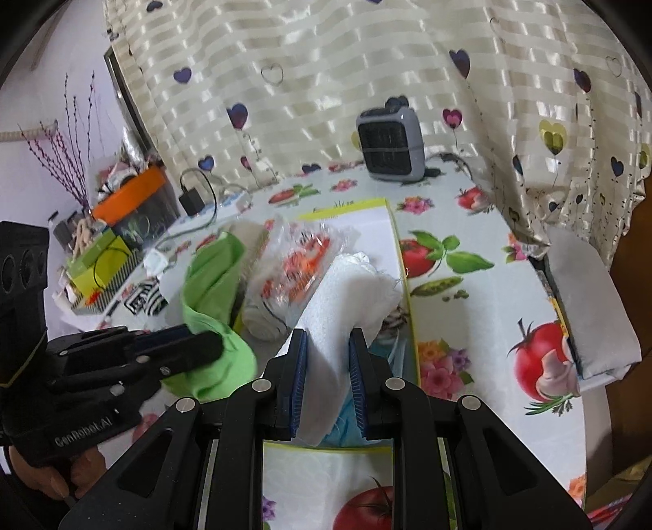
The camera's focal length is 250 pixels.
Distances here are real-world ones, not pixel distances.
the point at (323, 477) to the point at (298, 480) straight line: 19 millimeters.
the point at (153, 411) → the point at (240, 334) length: 150 millimeters.
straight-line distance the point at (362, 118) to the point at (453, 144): 246 millimeters.
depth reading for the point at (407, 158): 355 millimeters.
